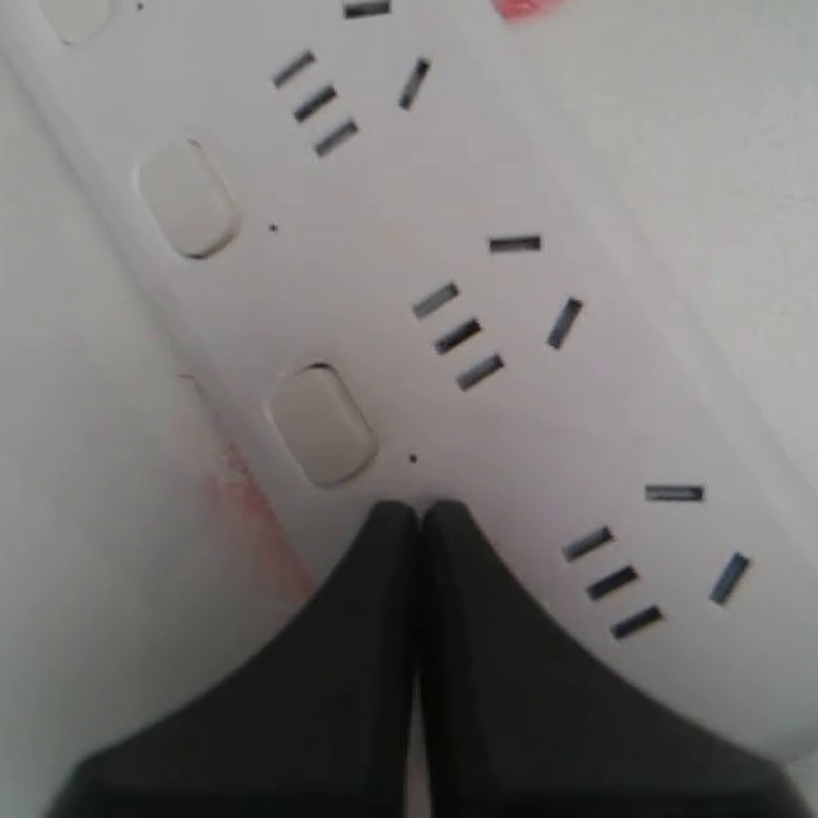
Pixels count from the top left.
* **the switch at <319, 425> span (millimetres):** 19
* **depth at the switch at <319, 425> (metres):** 0.133
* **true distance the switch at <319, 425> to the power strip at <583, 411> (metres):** 0.041
